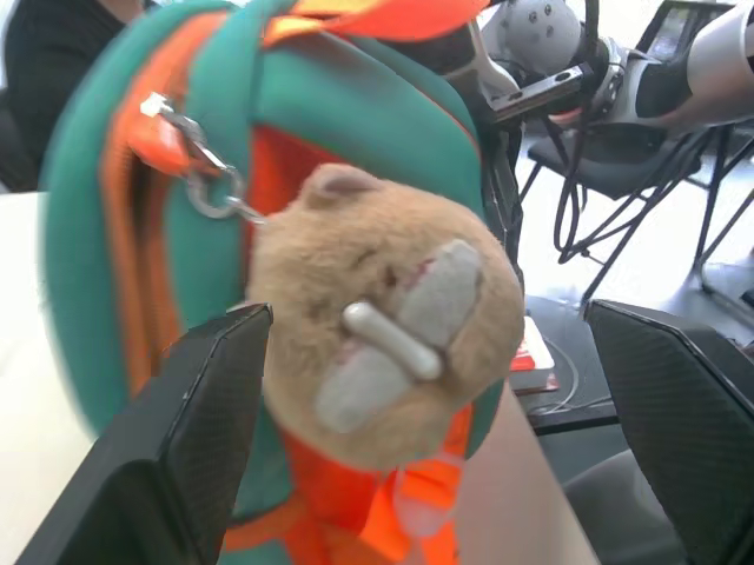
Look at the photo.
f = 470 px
Prompt: What width must the gripper clear to close on the beige plush charm near x=391, y=288?
Response: It's about 0.066 m across.

Prompt: What's the depth to the beige plush charm near x=391, y=288?
Response: Maybe 0.106 m.

